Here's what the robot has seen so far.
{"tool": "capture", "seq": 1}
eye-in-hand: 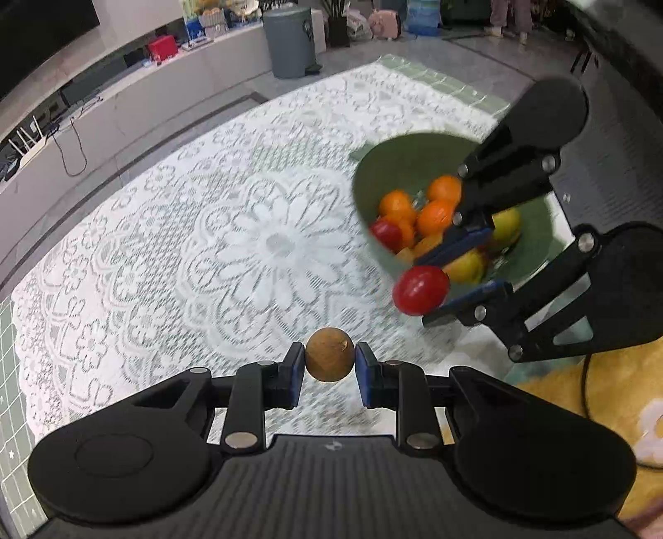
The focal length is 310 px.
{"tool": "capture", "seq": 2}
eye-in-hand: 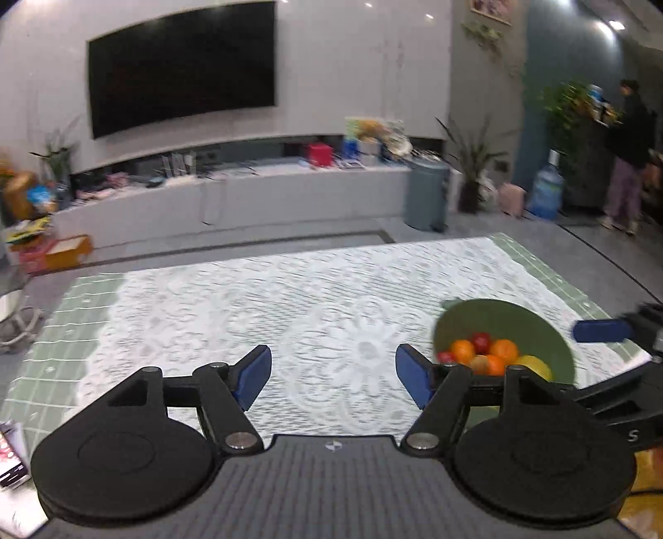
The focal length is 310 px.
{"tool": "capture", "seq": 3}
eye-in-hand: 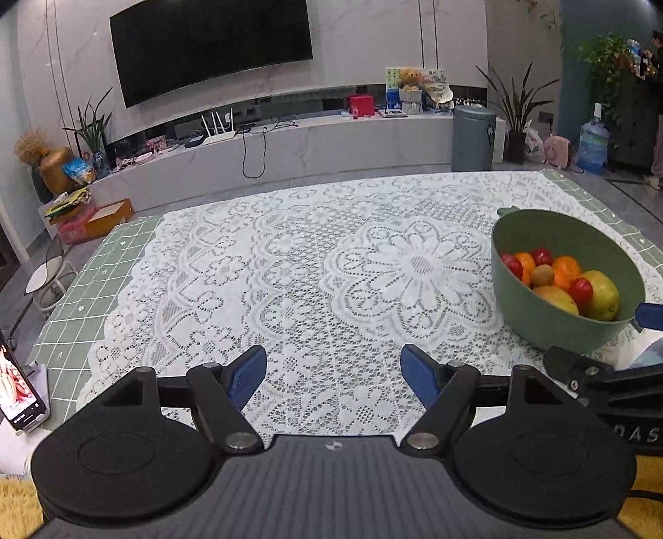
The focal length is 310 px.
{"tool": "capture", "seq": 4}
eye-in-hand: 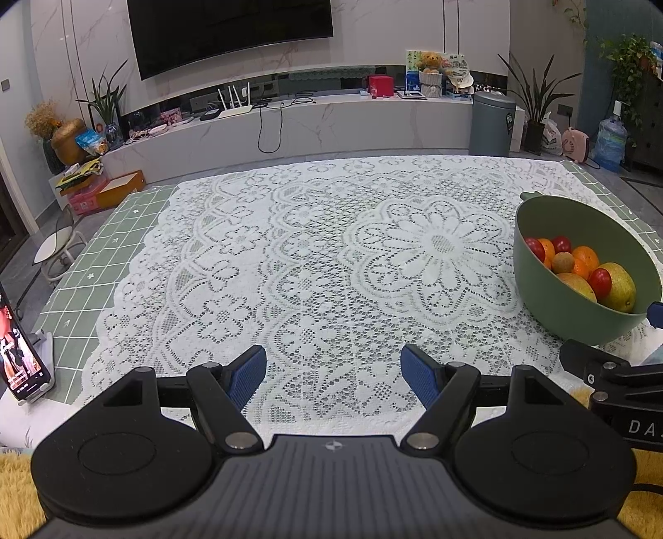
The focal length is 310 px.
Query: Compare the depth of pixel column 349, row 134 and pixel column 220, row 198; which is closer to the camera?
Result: Pixel column 220, row 198.
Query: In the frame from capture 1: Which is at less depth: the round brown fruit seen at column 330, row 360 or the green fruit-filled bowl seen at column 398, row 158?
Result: The round brown fruit.
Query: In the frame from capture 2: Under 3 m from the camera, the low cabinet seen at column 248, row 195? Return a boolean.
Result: True
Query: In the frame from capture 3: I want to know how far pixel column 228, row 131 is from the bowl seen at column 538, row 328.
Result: 1.915 m.
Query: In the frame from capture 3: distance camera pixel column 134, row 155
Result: 1.680 m.
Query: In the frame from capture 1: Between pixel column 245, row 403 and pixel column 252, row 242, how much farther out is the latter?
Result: 0.260 m.
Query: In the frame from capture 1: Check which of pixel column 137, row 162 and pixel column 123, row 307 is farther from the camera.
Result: Pixel column 137, row 162.
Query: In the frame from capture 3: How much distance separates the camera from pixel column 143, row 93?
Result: 1.400 m.
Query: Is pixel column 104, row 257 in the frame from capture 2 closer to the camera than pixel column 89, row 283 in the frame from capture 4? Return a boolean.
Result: False
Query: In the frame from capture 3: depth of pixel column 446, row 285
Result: 0.354 m.
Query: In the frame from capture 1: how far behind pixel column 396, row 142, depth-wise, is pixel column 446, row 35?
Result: 1.502 m.
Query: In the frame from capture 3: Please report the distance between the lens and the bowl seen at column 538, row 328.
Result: 0.233 m.
